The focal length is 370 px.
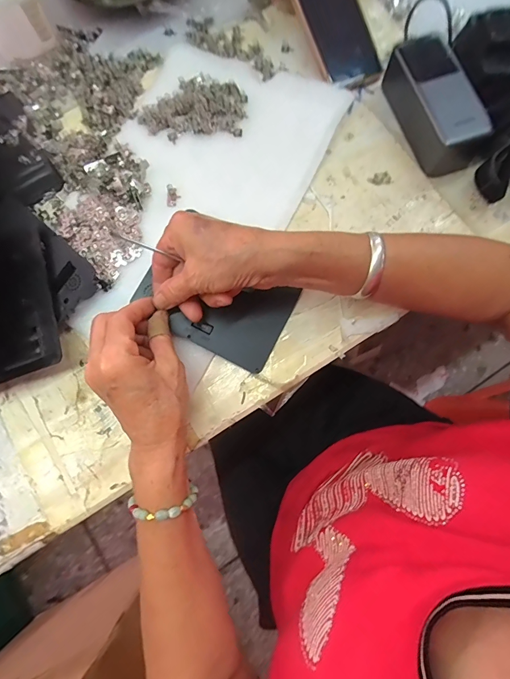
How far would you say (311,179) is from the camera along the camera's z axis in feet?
1.237

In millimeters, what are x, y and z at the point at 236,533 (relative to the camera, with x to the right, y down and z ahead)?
(-26, 272, 520)

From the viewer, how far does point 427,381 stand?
1150 mm

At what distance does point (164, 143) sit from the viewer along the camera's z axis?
1.251ft

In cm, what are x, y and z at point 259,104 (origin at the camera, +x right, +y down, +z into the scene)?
(0.5, -24.8, 38.5)

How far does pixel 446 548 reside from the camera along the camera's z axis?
22.6cm

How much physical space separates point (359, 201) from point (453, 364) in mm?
976

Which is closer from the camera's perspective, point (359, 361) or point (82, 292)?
point (82, 292)

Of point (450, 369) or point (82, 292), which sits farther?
point (450, 369)

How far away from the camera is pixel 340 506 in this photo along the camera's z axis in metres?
0.365

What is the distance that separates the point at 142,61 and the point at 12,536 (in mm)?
491

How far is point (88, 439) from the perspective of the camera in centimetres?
33.4

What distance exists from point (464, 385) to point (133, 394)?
118.2cm

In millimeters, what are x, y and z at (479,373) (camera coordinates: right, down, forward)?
(709, 106, 1151)

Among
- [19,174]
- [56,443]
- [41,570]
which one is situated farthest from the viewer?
[41,570]

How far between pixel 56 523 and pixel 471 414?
3.351 ft

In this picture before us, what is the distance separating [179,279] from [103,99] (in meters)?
0.245

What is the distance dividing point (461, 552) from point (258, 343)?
215 millimetres

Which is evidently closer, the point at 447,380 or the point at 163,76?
the point at 163,76

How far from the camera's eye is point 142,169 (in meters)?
0.372

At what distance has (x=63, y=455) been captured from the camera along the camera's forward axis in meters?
0.332

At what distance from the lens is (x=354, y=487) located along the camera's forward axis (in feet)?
1.150

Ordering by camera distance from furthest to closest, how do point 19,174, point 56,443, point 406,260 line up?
point 19,174
point 56,443
point 406,260
